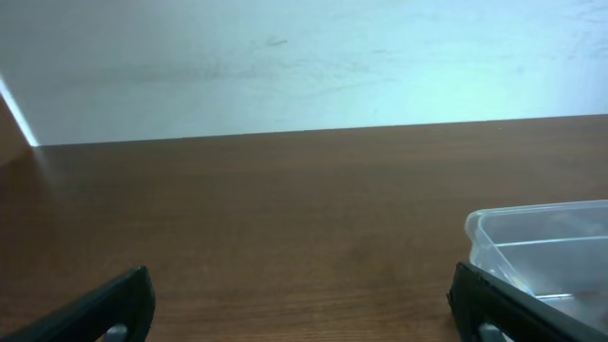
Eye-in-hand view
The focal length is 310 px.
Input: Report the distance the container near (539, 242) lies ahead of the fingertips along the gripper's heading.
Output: Approximately 123 mm
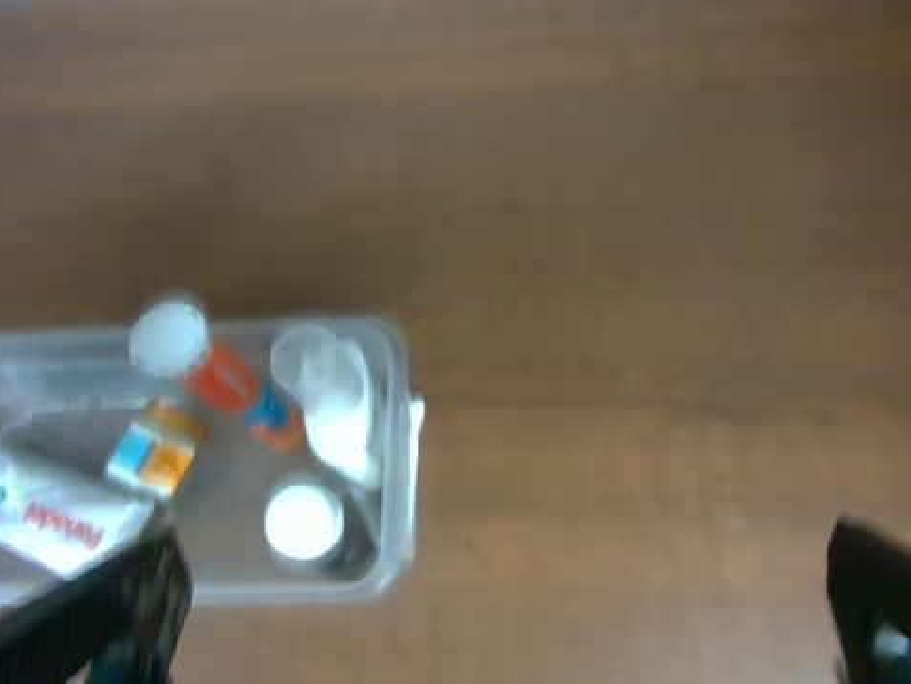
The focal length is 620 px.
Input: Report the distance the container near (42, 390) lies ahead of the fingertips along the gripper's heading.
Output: Approximately 269 mm
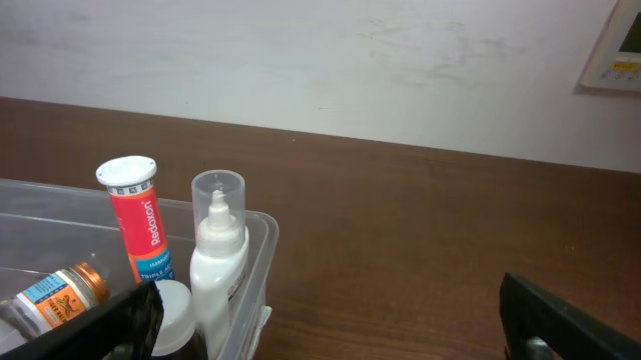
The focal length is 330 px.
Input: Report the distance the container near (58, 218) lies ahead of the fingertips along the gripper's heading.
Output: Approximately 155 mm
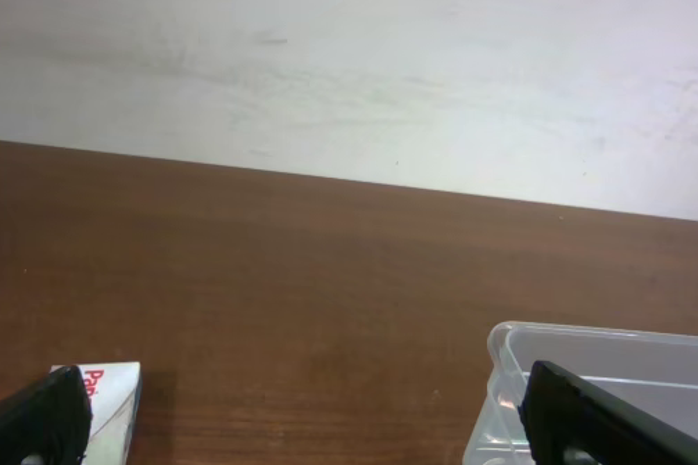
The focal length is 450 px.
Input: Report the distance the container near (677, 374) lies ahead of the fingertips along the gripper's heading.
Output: Approximately 123 mm
